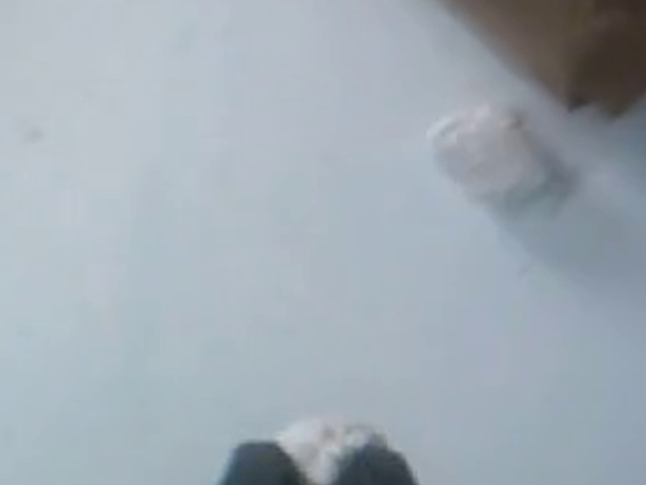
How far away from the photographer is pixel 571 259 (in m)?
0.213

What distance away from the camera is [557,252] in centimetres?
21.4

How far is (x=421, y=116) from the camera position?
224 mm

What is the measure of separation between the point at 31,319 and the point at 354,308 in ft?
0.231

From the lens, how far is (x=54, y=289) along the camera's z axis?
240 mm

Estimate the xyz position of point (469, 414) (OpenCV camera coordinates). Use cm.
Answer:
(2.7, 3.2, 21.4)

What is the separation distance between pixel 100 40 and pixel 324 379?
89 mm

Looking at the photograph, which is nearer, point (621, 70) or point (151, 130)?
point (621, 70)

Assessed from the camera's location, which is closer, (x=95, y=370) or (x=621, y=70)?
(x=621, y=70)

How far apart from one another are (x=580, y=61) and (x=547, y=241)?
0.050 m

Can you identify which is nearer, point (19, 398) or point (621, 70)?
point (621, 70)

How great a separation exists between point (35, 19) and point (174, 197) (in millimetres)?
53

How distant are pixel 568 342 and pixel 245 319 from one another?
0.063 metres

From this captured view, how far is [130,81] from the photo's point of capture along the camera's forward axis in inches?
9.53

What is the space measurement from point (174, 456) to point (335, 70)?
8.4 cm

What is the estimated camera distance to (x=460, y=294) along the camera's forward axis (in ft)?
0.713

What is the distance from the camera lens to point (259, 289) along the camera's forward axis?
0.228 meters

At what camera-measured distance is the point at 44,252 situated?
0.242 m

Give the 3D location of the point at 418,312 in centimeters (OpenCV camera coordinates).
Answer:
(1.8, 1.4, 21.9)

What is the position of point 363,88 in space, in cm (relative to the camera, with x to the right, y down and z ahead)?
(0.8, -3.1, 22.8)

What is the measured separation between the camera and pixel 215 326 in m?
0.229
